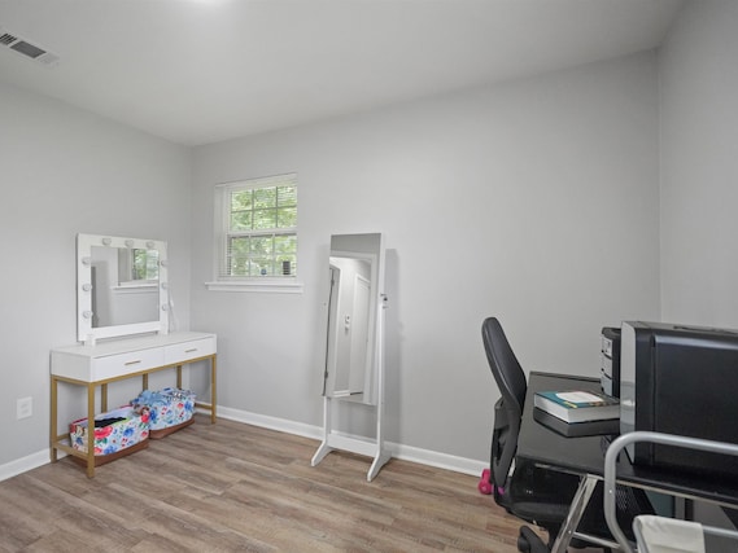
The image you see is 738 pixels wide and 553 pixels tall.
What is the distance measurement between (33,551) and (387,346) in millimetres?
2113

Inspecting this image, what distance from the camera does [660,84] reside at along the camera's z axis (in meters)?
2.04

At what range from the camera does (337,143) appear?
2881 millimetres

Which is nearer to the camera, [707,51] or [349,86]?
[707,51]

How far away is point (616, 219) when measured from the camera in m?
2.15

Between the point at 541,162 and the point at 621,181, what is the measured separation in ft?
1.41

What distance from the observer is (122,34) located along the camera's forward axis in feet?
6.08

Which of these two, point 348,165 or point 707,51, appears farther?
point 348,165

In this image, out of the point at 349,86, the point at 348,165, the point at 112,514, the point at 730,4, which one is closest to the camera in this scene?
the point at 730,4

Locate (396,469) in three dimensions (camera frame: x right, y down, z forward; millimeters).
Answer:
(176, 1280, 2489)

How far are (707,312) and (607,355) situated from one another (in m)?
0.42

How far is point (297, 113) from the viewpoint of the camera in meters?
2.81

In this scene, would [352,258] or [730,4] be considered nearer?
[730,4]

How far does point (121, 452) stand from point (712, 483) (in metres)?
3.08

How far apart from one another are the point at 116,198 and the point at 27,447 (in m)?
1.86

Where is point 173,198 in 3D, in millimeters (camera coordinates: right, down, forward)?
(-1841, -731, 3412)

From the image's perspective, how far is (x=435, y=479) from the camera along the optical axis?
2.37 m

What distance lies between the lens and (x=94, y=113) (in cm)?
276

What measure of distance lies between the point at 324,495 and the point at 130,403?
1884mm

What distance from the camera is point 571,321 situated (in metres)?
2.24

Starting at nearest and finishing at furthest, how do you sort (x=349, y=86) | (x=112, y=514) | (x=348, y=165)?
(x=112, y=514) < (x=349, y=86) < (x=348, y=165)

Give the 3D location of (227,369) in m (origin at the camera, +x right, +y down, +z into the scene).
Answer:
(-1.29, 0.85, 3.34)

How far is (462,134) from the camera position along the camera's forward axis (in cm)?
251
